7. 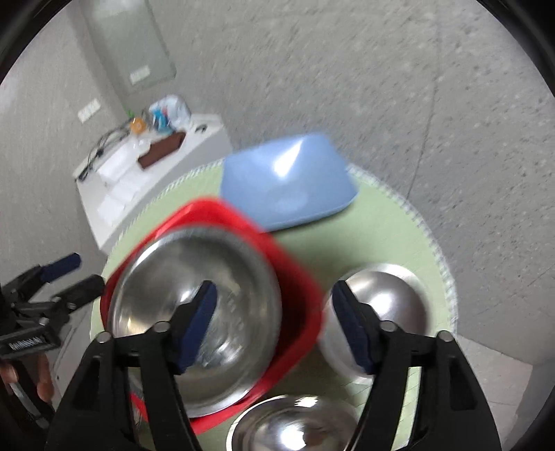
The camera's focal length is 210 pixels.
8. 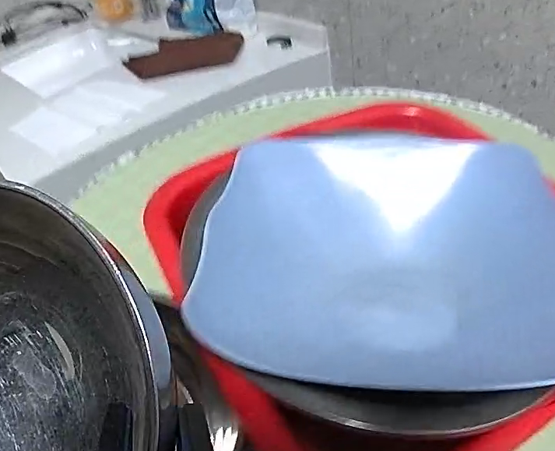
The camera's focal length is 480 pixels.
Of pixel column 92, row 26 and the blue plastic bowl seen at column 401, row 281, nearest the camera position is the blue plastic bowl seen at column 401, row 281.
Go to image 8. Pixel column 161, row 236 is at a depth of 237mm.
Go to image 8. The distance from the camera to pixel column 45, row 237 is 126mm.
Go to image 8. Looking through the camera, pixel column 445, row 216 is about 258mm away.
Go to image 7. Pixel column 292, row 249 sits 283mm from the camera.
